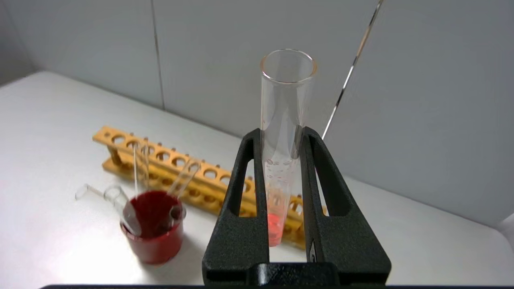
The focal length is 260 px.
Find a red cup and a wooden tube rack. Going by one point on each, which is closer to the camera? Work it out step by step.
Red cup: pixel (156, 246), depth ≈ 34.4 cm
Wooden tube rack: pixel (197, 196), depth ≈ 48.2 cm
Comparison: 34.4 < 48.2
Closer to the camera: red cup
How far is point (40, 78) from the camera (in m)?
0.69
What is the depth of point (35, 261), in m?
0.37
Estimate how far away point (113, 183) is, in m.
0.49
